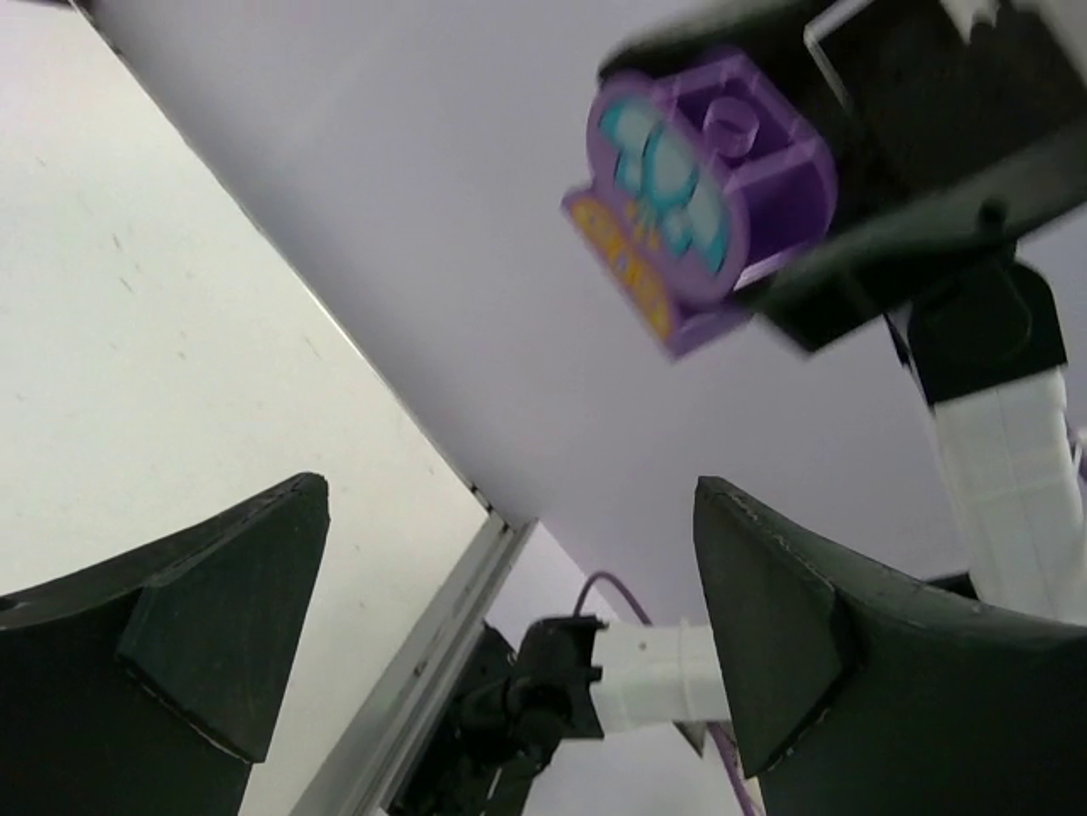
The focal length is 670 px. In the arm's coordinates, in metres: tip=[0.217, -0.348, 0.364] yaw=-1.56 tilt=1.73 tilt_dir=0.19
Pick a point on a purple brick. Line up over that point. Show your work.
Purple brick: at (705, 196)
Spot straight below the gripper: below the picture
Gap right in the picture ≈ -0.006 m
Gap up in the picture ≈ 0.048 m
Picture right, in the arm's axes = (cos(yaw), sin(yaw)) = (cos(-1.56), sin(-1.56)) = (0.011, -1.000)
Picture up, in the arm's axes = (-sin(yaw), cos(yaw)) = (1.000, 0.011)
Move = gap right * picture right + gap up * picture up = -0.006 * (0.011, -1.000) + 0.048 * (1.000, 0.011) = (0.048, 0.007) m
Target = tip + move = (0.217, -0.348) + (0.048, 0.007) = (0.265, -0.341) m
Length of the move = sqrt(0.048^2 + 0.007^2) = 0.049 m
Lined up already (within 0.02 m)? 0.049 >= 0.02, so no
